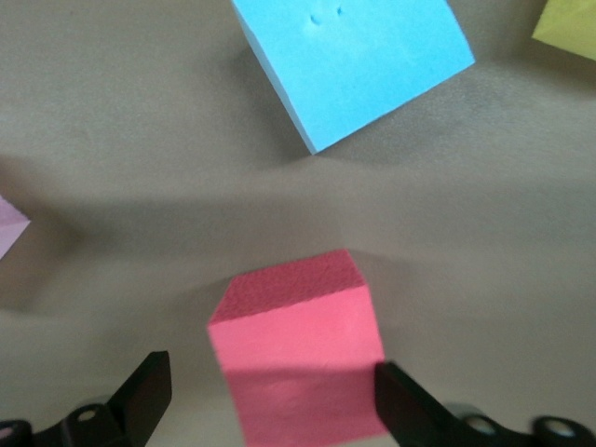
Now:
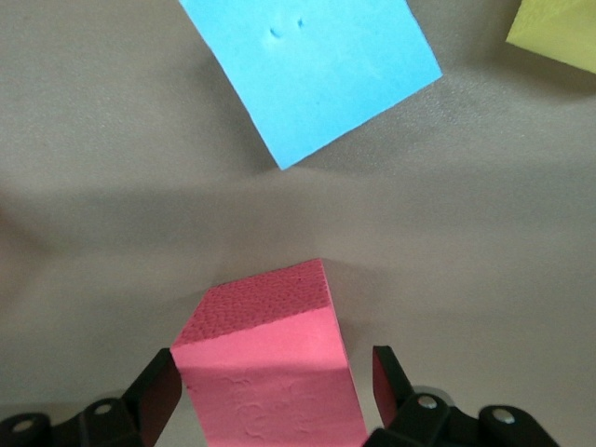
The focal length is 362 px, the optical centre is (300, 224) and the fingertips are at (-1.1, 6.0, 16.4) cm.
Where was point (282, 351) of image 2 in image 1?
[317, 330]
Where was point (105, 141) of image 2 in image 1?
[140, 129]
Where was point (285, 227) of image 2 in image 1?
[311, 217]
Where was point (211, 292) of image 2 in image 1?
[238, 279]
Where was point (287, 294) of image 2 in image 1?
[318, 278]
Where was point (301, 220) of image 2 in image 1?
[326, 210]
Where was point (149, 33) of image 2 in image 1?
[186, 27]
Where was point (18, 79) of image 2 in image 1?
[61, 70]
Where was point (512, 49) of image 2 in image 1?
[538, 46]
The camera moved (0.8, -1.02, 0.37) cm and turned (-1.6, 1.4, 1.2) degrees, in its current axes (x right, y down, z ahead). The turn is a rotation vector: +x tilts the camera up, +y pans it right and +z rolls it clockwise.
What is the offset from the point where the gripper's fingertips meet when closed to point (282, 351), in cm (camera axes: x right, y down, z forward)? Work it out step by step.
Same point in image 1: (317, 330)
Lens distortion: small
Corrected for the turn = (317, 330) rotated by (1.6, -1.4, -1.2) degrees = (310, 319)
Disparity in y = 319 − 351 = -32 px
Pixels from centre = 319 − 224 = 95 px
Depth = (focal length × move down − pixels from centre × move ahead) ÷ disparity = (362 × (-1.02) − 95 × 0.37) ÷ (-32) = (-369.24 − 35.15) ÷ (-32) = -404.39 ÷ (-32) = 12.6 cm
Right of the camera = (x − centre x) × depth ÷ focal length = (282 − 300) × 12.6 ÷ 362 = -0.6 cm
Down from the camera = (y − centre y) × depth ÷ focal length = (351 − 224) × 12.6 ÷ 362 = 4.4 cm
Offset = (right, down, depth) − fingertips = (-0.6, 4.4, 12.6) − (-1.1, 6.0, 16.4) = (0.5, -1.6, -3.8) cm
If I closed now, would that point be between the fingertips? no
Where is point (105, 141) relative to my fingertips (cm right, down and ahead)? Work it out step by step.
Same point in image 1: (140, 129)
Lens distortion: small
Corrected for the turn = (140, 129) rotated by (1.6, -1.4, -1.2) degrees = (126, 121)
Disparity in x = 126 − 105 = 21 px
Pixels from centre = 126 − 300 = -174 px
Depth = (focal length × move right − pixels from centre × move ahead) ÷ disparity = (362 × 0.8 − (-174) × 0.37) ÷ 21 = (289.6 − (-64.38)) ÷ 21 = 353.98 ÷ 21 = 16.9 cm
Right of the camera ≈ -9.2 cm
Down from the camera ≈ -4.0 cm
Offset = (right, down, depth) − fingertips = (-9.2, -4.0, 16.9) − (-1.1, 6.0, 16.4) = (-8.1, -10.0, 0.5) cm
If I closed now, would that point be between the fingertips? no
